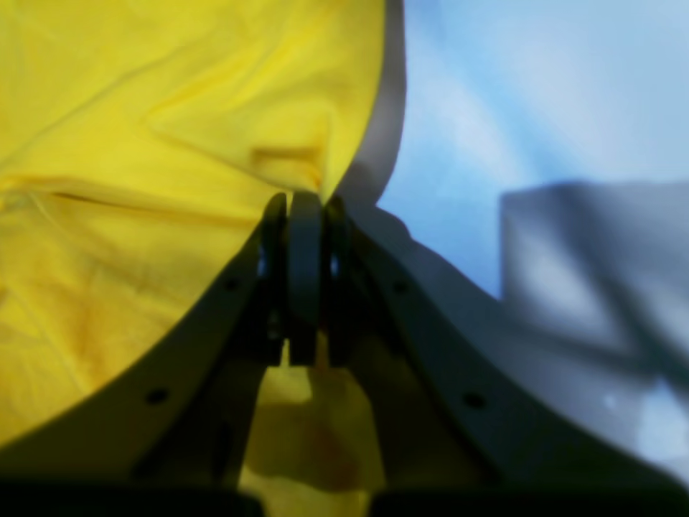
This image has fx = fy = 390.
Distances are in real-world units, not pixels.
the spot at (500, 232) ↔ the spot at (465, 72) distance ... 4 cm
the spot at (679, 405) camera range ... 10 cm
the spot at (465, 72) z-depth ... 11 cm
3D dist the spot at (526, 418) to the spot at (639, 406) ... 7 cm
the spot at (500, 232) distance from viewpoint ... 11 cm
